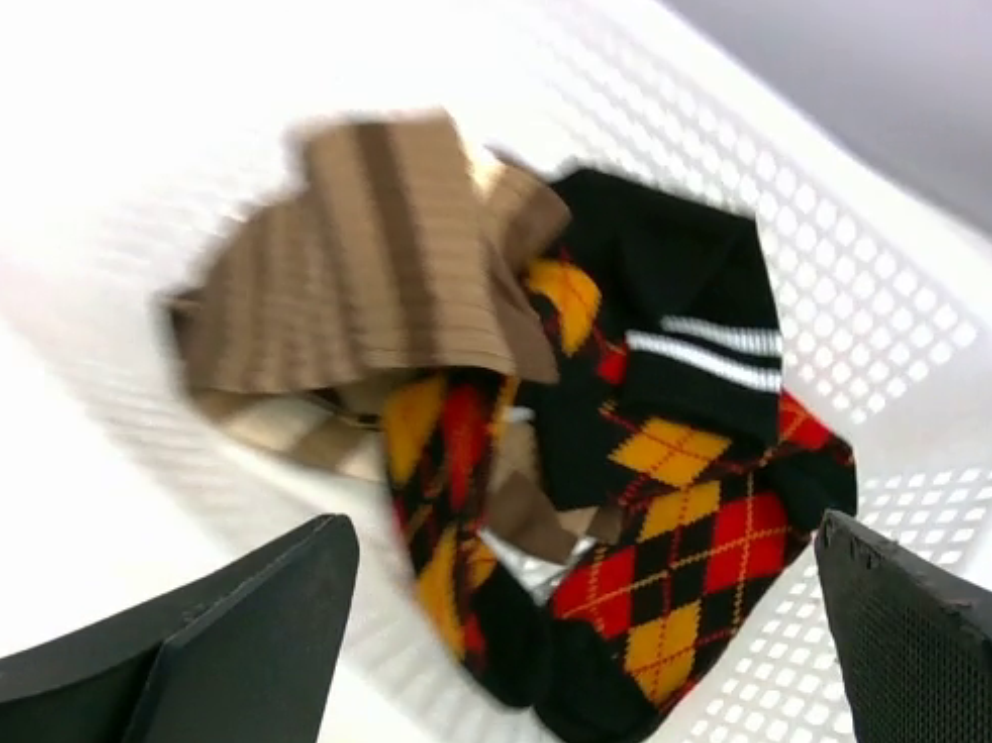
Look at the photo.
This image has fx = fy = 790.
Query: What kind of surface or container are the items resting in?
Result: A white perforated plastic basket
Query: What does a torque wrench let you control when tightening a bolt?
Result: It lets you control how much twisting force is applied to the bolt.
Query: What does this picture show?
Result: A gripper's two dark fingers reach toward a small pile of patterned socks, some brown and striped and some black, red and yellow argyle, in a white perforated basket.
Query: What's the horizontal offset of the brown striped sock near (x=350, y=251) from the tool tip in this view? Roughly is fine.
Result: left by 6 cm
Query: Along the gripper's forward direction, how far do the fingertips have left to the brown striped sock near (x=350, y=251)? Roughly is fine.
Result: 10 cm
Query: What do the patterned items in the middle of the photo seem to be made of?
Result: Soft knitted fabric
